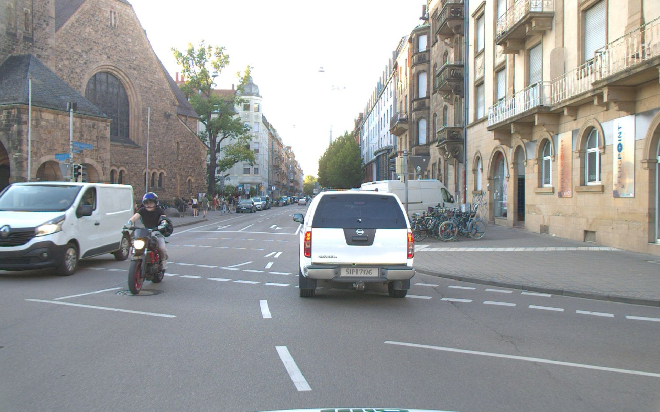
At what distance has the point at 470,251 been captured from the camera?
1674 cm

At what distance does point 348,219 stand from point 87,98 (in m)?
45.8

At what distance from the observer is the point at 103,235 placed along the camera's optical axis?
13.2 meters

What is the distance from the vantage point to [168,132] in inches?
2212

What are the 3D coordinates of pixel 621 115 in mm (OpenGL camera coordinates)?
(8337, 2431, -16183)

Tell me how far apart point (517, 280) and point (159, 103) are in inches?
1966

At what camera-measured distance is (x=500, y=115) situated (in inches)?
1031

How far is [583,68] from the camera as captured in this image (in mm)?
17583

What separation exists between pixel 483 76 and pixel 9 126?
28170mm

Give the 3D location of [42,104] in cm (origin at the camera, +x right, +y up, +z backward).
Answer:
(-1846, 589, -3494)

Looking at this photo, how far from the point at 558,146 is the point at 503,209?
29.2ft

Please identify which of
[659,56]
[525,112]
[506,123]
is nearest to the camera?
[659,56]

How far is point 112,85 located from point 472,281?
46.8m

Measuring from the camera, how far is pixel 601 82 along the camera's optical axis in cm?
1552

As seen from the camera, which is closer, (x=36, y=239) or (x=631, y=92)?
(x=36, y=239)

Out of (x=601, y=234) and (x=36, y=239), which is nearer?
(x=36, y=239)

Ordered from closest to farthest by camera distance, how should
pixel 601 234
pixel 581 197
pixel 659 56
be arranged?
pixel 659 56 < pixel 601 234 < pixel 581 197

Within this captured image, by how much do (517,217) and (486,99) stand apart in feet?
23.6

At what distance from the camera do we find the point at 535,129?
2267 cm

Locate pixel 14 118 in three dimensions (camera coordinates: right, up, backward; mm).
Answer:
(-19449, 4837, -33615)

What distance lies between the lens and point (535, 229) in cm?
2125

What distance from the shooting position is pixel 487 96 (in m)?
29.1
